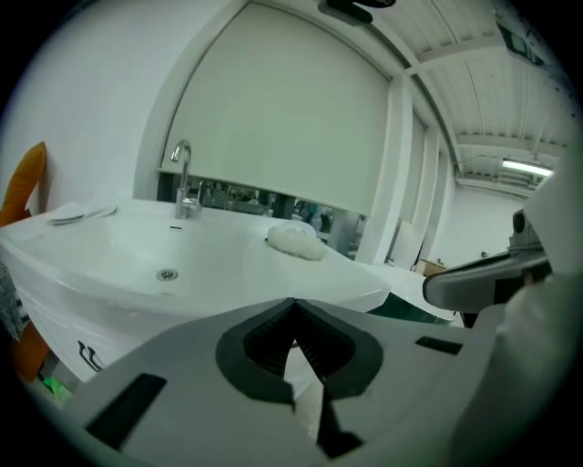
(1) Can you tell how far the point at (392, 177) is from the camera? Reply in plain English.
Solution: The z-distance from the camera to the point at (392, 177) is 99.5 centimetres.
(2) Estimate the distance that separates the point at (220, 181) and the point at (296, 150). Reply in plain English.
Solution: The Euclidean distance from the point at (220, 181) to the point at (296, 150) measures 48.7 centimetres.
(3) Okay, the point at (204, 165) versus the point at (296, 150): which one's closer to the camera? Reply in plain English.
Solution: For the point at (204, 165) versus the point at (296, 150), closer to the camera is the point at (204, 165).
